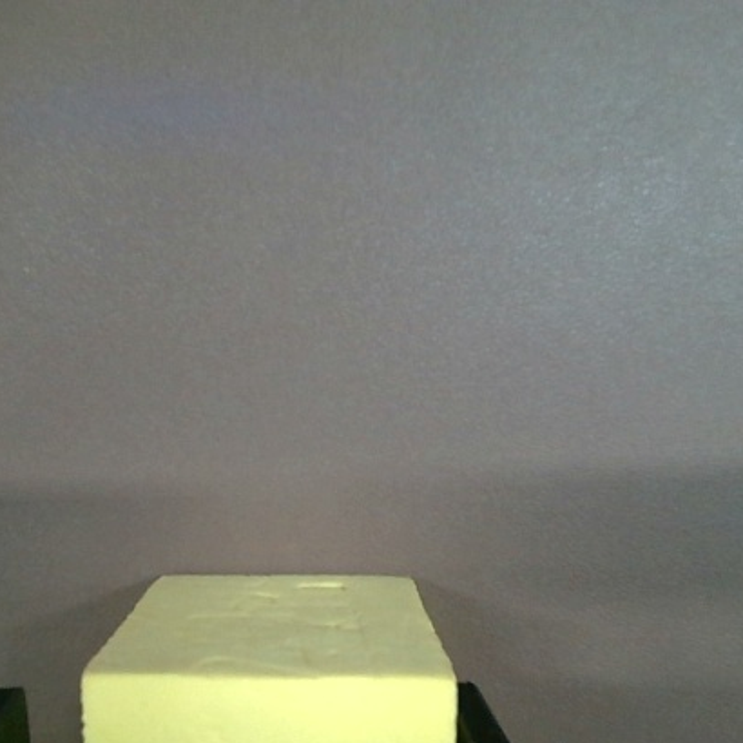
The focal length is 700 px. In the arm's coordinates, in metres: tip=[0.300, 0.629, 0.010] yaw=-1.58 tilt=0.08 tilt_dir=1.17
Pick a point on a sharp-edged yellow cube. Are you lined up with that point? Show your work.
Sharp-edged yellow cube: at (272, 714)
Spot straight below the gripper: (237, 693)
Offset right in the picture ≈ 0.012 m
Offset up in the picture ≈ 0.018 m (as if seen from straight overhead; perspective puts the point's pixel below the landing spot)
Picture right, in the arm's axes = (cos(yaw), sin(yaw)) = (cos(-1.58), sin(-1.58)) = (-0.009, -1.000)
Picture up, in the arm's axes = (-sin(yaw), cos(yaw)) = (1.000, -0.009)
Move = offset right × picture right + offset up × picture up = 0.012 × (-0.009, -1.000) + 0.018 × (1.000, -0.009) = (0.018, -0.012) m
Target = tip + move = (0.300, 0.629) + (0.018, -0.012) = (0.318, 0.617) m
Length of the move = √(0.018² + (-0.012)²) = 0.022 m
Lined up (within 0.02 m)? 0.022 ≥ 0.02, so no
